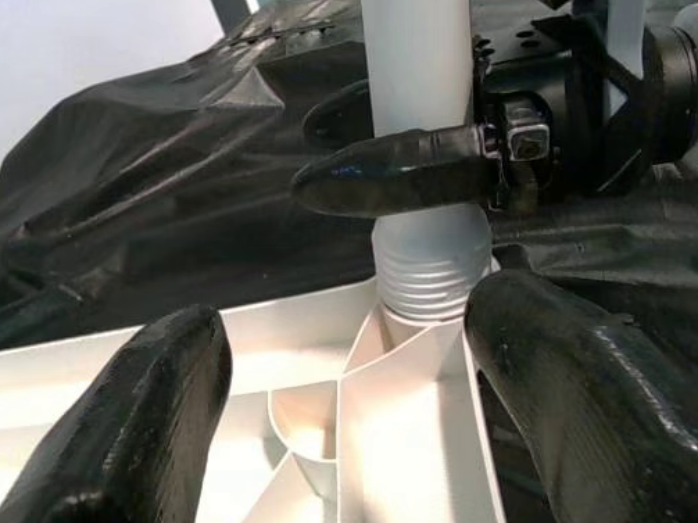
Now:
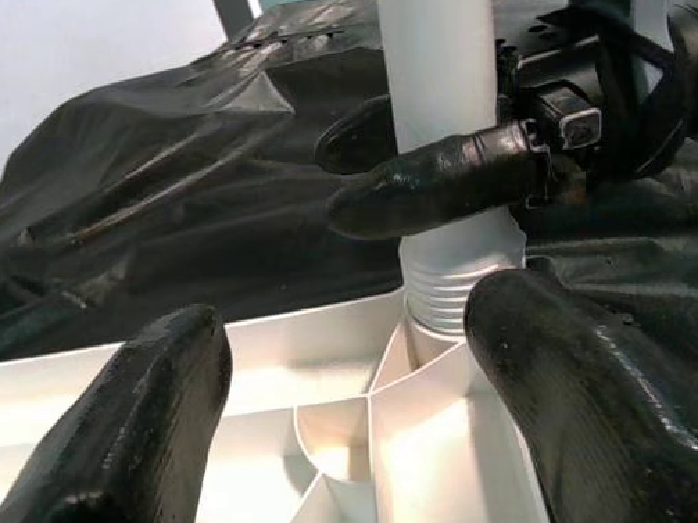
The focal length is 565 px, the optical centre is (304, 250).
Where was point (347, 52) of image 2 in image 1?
[337, 46]
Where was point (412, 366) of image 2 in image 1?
[384, 351]
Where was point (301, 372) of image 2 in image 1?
[277, 356]
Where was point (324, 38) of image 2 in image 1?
[316, 33]
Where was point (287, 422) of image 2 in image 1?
[263, 405]
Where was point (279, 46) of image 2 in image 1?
[273, 42]
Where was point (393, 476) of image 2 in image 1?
[363, 455]
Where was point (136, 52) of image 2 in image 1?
[134, 49]
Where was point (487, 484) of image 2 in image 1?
[450, 461]
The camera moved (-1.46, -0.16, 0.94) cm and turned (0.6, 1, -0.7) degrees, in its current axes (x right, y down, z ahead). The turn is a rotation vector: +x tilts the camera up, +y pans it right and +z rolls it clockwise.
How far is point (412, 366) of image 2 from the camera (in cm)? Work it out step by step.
In image 1: (384, 351)
Lens distortion: small
Corrected for the turn = (384, 351) rotated by (-0.6, -1, 0.7) degrees = (373, 358)
Disparity in x = 373 − 412 = -39 px
Pixels from centre = 373 − 304 = 69 px
Depth = (focal length × move right − pixels from centre × move ahead) ÷ disparity = (565 × (-1.46) − 69 × 0.94) ÷ (-39) = (-824.9 − 64.86) ÷ (-39) = -889.76 ÷ (-39) = 22.8 cm
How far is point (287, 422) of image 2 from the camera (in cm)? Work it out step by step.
In image 1: (263, 405)
Lens distortion: small
Corrected for the turn = (263, 405) rotated by (-0.6, -1, 0.7) degrees = (251, 411)
Disparity in x = 251 − 287 = -36 px
Pixels from centre = 251 − 304 = -53 px
Depth = (focal length × move right − pixels from centre × move ahead) ÷ disparity = (565 × (-1.46) − (-53) × 0.94) ÷ (-36) = (-824.9 − (-49.82)) ÷ (-36) = -775.08 ÷ (-36) = 21.5 cm
